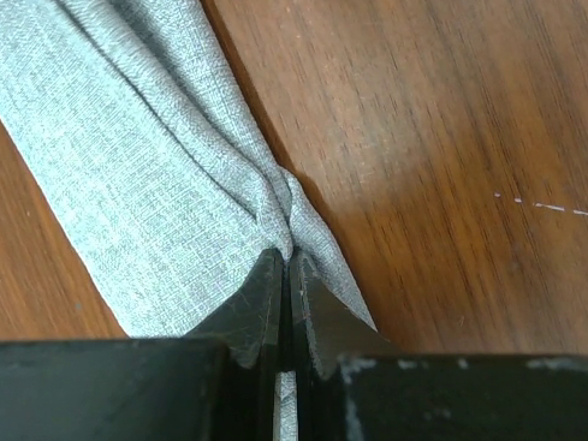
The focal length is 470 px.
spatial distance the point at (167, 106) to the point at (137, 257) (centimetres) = 5.5
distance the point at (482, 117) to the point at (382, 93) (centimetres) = 2.8
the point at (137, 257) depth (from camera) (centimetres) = 16.6
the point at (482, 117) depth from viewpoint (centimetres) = 12.3
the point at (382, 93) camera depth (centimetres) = 13.2
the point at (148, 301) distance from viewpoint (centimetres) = 17.0
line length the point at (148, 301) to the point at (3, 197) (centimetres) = 10.0
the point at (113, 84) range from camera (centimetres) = 14.7
